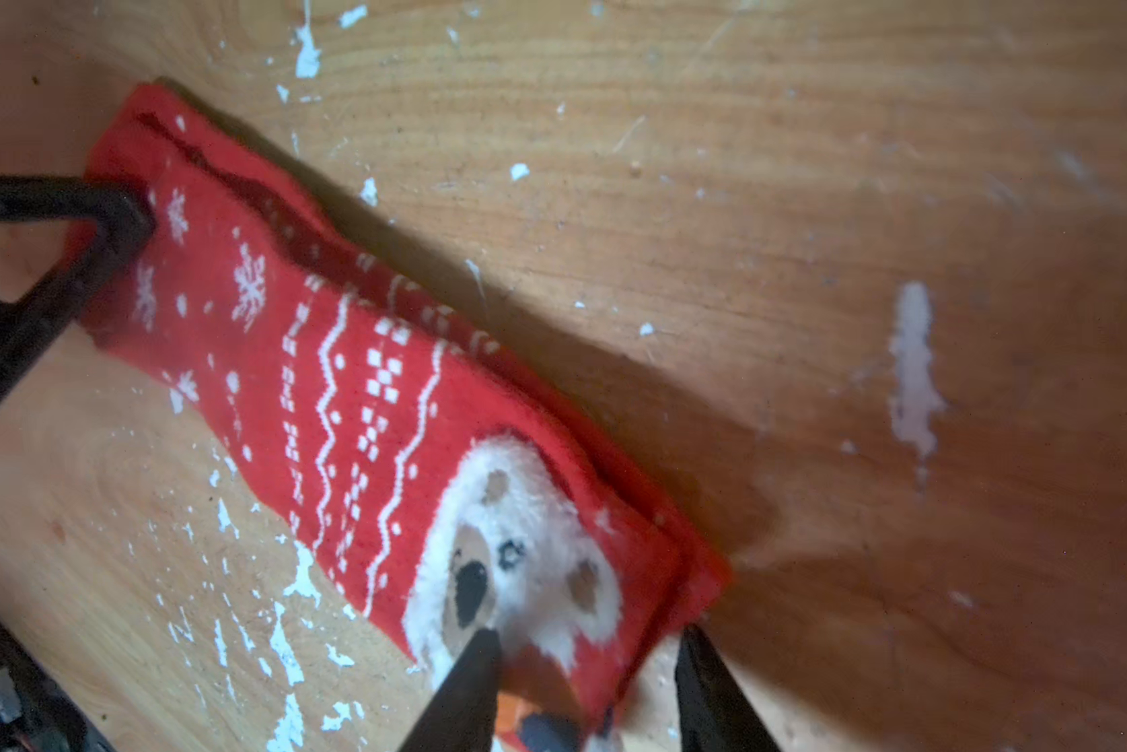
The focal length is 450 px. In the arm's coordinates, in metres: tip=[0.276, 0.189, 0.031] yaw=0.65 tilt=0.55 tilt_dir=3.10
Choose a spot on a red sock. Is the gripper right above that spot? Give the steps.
Red sock: pixel (470, 511)
Spot straight below the gripper: (592, 653)
Error right in the image ≈ -0.029 m
Error up in the image ≈ 0.025 m
Image right, in the arm's axes = (cos(yaw), sin(yaw)) = (cos(0.65), sin(0.65)) = (0.796, 0.605)
Image up, in the arm's axes = (-sin(yaw), cos(yaw)) = (-0.605, 0.796)
Move = error right × image right + error up × image up = -0.029 × (0.796, 0.605) + 0.025 × (-0.605, 0.796) = (-0.038, 0.002) m
Goal = tip + move = (0.276, 0.189) + (-0.038, 0.002) = (0.238, 0.191) m
Length of the move = √((-0.038)² + 0.002²) = 0.038 m
Lined up (within 0.02 m)? 0.038 ≥ 0.02, so no
